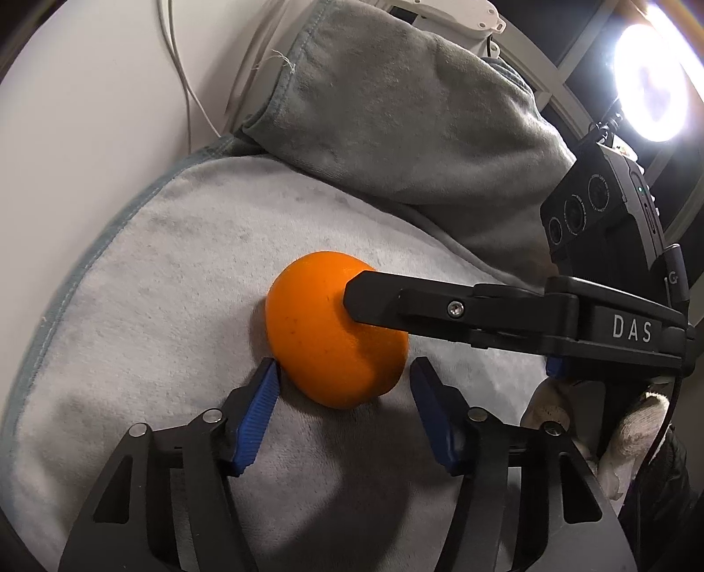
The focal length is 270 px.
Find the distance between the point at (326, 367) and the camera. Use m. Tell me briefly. Looks like 0.102 metres.
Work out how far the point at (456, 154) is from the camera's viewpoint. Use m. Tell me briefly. Roughly 0.226 metres from the viewpoint.
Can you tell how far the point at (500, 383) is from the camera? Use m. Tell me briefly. 0.200 metres or so.
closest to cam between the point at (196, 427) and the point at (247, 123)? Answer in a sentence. Pretty sure it's the point at (196, 427).
